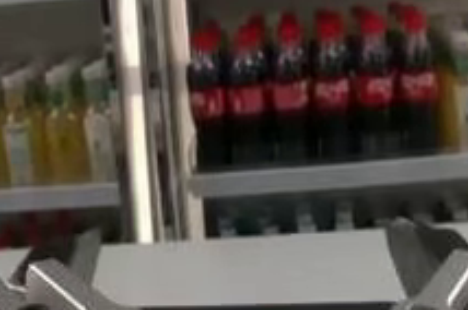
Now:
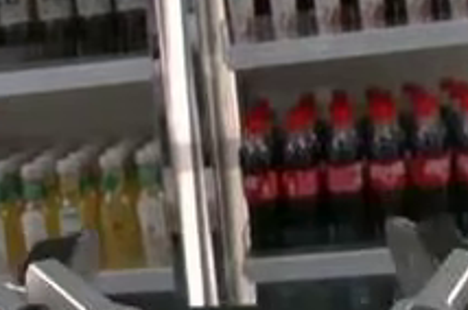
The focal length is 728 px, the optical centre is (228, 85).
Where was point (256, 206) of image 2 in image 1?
[203, 122]
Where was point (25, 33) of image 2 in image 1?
out of view
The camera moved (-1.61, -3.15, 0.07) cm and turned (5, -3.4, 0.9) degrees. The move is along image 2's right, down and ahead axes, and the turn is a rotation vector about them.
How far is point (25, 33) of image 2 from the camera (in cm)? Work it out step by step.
Same point in image 1: out of view, so can't triangulate
Depth ~ 132.4 cm
